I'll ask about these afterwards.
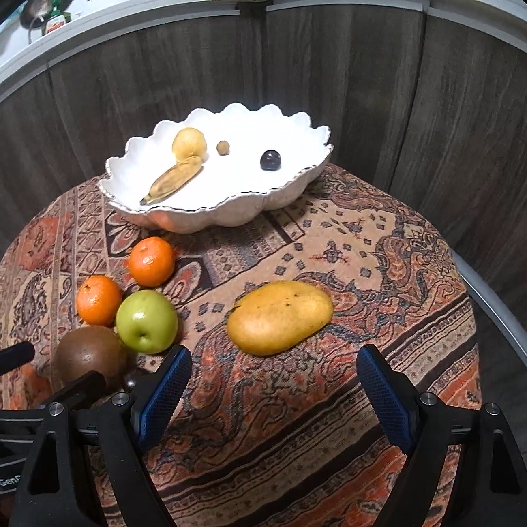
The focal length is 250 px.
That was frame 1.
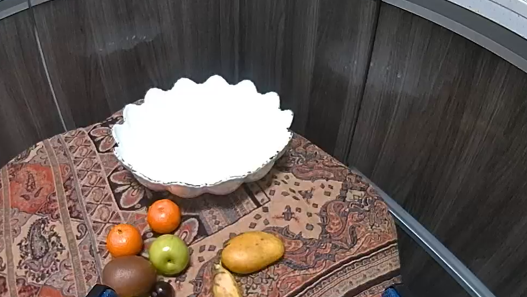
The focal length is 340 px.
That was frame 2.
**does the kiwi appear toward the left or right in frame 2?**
left

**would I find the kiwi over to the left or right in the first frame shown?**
left

